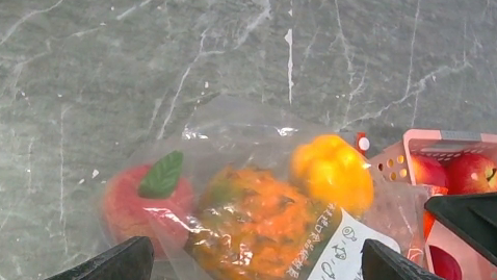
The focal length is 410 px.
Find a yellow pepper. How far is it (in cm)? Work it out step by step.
Position in the image: (328, 168)
Endpoints: (299, 146), (371, 203)
Apparent size = √((371 − 299)² + (203 − 146)²) = 92 px
Real size ≈ 8.1 cm
Depth = focal length × real size / apparent size = 410 × 8.1 / 92 = 36.1 cm
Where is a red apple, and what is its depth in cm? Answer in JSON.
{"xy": [473, 173], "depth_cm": 49.8}
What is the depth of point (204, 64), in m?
0.418
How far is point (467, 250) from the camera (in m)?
0.560
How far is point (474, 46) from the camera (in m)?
0.702
